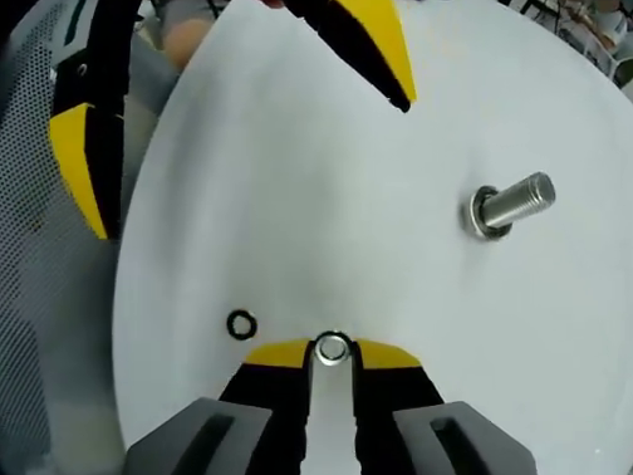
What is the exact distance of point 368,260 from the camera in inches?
6.05

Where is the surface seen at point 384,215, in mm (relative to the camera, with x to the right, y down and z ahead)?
(42, -13, 158)

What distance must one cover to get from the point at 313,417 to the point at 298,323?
0.063 metres

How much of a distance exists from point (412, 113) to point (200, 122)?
15.7 centimetres

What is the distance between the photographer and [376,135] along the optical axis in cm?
16.7

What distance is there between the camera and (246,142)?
0.167 m

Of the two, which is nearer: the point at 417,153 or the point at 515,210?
the point at 515,210

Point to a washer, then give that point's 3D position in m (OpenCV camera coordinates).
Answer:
[333, 349], at (0.009, 0.058, 0.129)

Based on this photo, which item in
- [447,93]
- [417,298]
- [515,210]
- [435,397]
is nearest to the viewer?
[435,397]

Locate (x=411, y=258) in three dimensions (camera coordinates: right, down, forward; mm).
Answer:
(57, 13, 154)

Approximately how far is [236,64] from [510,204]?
222 mm

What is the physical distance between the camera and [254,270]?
0.153m

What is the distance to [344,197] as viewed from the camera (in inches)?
6.30

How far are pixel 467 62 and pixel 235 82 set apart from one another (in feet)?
0.700

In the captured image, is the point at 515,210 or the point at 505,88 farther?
the point at 505,88

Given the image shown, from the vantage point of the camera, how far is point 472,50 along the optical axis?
0.612ft

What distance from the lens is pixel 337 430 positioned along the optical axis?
13.6 centimetres

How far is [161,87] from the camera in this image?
0.174 m
